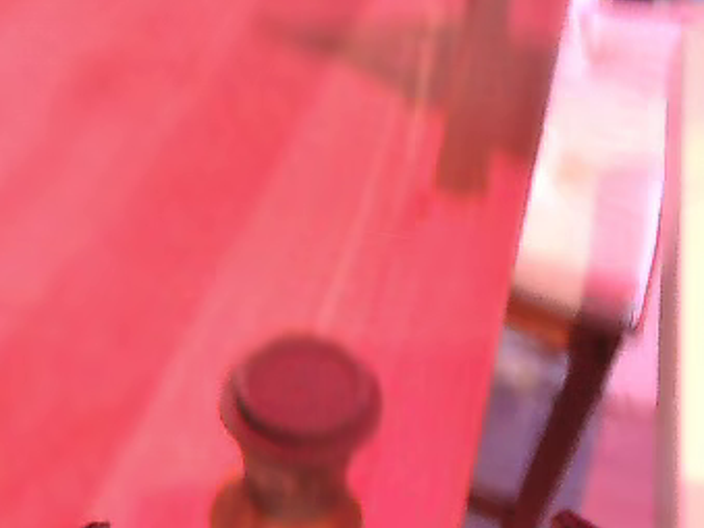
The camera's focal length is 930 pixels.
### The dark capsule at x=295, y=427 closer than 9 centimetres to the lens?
No

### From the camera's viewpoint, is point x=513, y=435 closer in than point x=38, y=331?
No

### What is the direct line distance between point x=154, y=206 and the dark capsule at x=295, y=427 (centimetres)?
Somewhere around 13.7 centimetres.

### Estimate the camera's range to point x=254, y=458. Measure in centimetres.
Approximately 19.9 centimetres.

